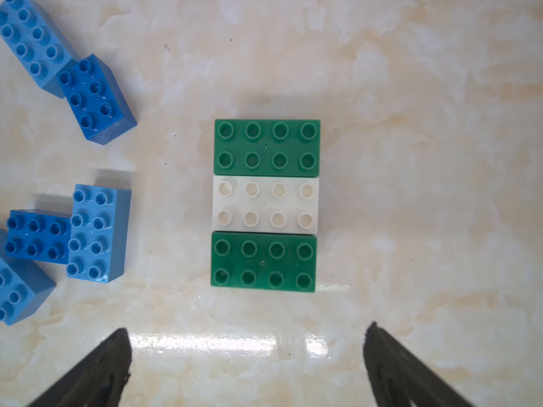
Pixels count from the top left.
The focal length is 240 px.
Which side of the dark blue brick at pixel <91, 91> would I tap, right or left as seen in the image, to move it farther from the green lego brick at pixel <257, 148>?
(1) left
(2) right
(2) right
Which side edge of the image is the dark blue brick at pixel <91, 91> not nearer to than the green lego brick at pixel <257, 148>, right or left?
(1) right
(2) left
(1) right
